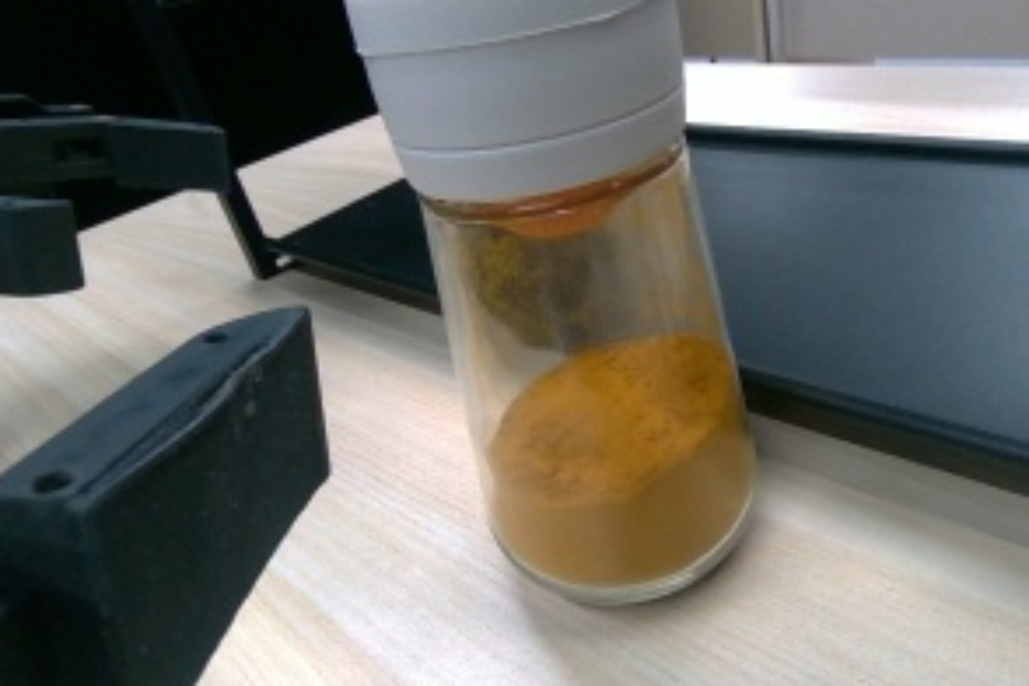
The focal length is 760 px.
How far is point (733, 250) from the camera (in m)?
0.285
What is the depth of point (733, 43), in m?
1.959
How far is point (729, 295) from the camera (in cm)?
25.8
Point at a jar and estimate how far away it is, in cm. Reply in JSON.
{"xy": [516, 33], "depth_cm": 11.0}
